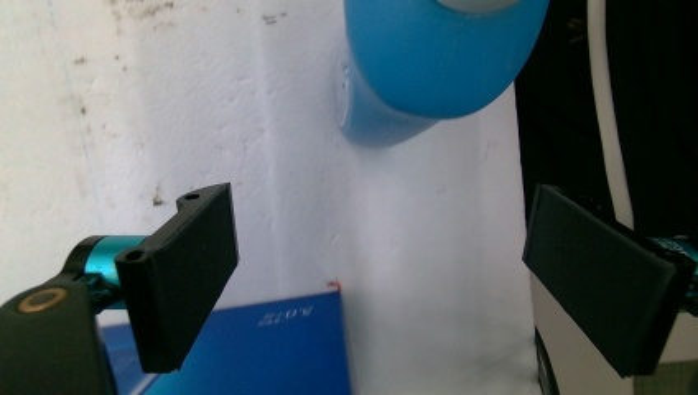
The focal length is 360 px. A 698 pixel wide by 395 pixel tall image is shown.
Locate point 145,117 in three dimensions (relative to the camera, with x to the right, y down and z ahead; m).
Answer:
(-0.137, -0.054, 0.238)

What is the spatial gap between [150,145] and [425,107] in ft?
0.70

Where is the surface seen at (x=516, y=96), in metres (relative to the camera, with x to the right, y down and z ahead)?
(0.121, -0.073, 0.258)

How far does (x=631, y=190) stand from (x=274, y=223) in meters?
0.32

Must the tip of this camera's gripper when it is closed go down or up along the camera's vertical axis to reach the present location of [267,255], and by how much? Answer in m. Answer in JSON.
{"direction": "down", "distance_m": 0.034}

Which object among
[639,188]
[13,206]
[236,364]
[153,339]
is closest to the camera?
[153,339]

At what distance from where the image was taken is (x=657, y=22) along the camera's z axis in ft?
0.92

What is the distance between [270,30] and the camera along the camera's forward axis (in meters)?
0.24

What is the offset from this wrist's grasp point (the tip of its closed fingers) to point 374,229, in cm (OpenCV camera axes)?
(0.8, 1.6, 14.3)

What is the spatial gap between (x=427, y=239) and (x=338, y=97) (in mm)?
119

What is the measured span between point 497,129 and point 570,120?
11.3 cm

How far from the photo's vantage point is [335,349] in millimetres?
179

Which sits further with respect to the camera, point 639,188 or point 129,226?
point 639,188

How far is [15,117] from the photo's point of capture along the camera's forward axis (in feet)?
0.76

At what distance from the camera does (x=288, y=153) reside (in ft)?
0.81

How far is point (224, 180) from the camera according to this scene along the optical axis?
0.807 ft

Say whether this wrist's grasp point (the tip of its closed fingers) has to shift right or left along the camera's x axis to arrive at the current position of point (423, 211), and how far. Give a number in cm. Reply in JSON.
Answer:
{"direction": "right", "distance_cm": 4.4}

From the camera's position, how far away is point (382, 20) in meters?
0.08

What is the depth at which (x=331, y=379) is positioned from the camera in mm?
154

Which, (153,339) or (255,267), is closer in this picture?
(153,339)

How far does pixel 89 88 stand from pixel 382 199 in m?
0.21

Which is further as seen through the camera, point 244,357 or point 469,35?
point 244,357

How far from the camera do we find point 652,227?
340 mm

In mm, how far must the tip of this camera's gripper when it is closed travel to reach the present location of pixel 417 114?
35

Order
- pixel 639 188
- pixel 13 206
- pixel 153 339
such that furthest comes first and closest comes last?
pixel 639 188, pixel 13 206, pixel 153 339

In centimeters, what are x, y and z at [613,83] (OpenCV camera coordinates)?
(22.5, -9.8, 30.3)

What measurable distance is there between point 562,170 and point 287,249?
0.833 feet
